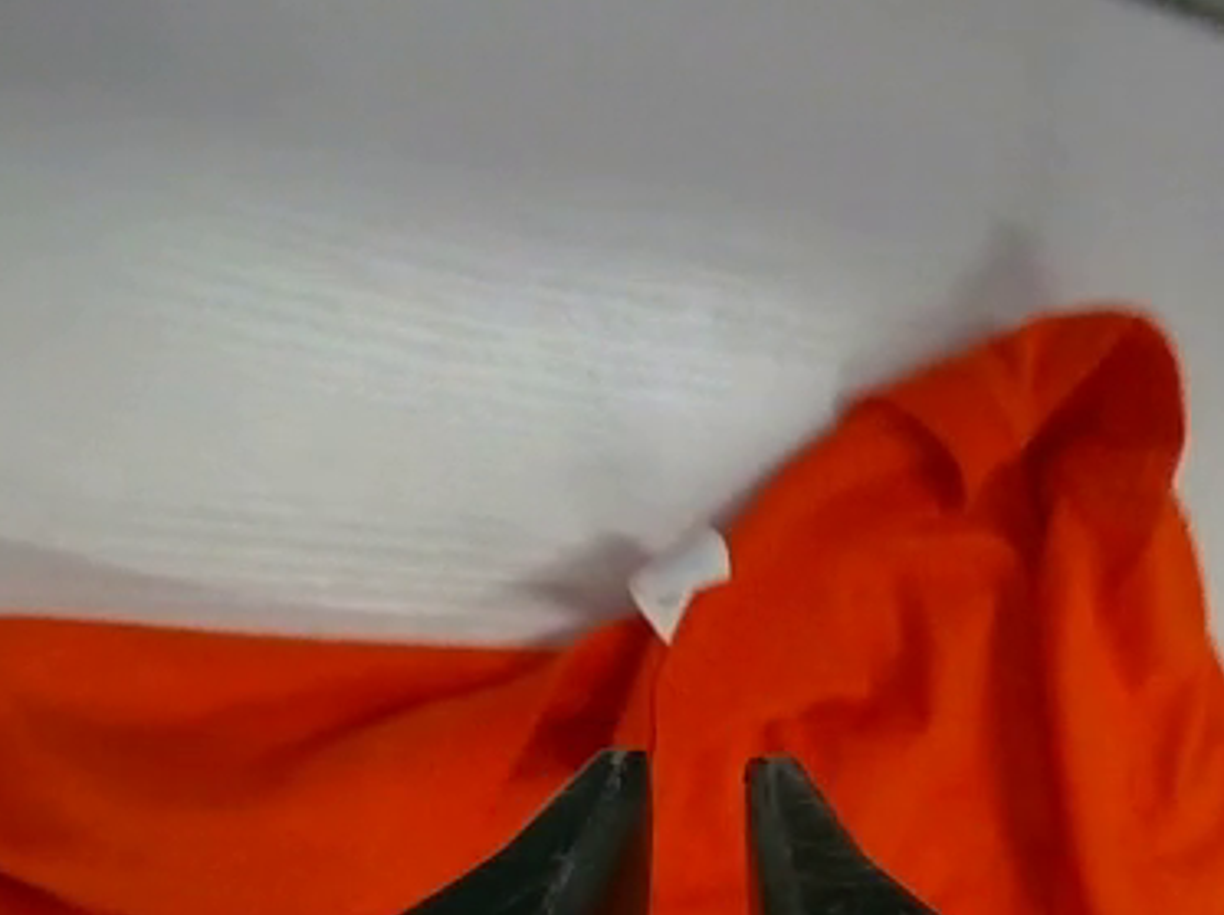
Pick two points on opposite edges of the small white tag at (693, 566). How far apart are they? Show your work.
True span: about 2.6 cm
Endpoints: (644, 616), (723, 537)
Span in the image = sqrt((723 - 644)^2 + (616 - 537)^2) = 112 px
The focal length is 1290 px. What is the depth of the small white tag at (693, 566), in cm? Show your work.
Distance from the camera = focal length * true span / span in the image = 1290 * 2.6 / 112 = 29.9 cm
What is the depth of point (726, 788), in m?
0.338
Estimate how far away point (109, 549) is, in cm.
26.0
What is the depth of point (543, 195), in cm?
29.5
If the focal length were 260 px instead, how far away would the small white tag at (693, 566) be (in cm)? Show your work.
Distance from the camera = focal length * true span / span in the image = 260 * 2.6 / 112 = 6.0 cm
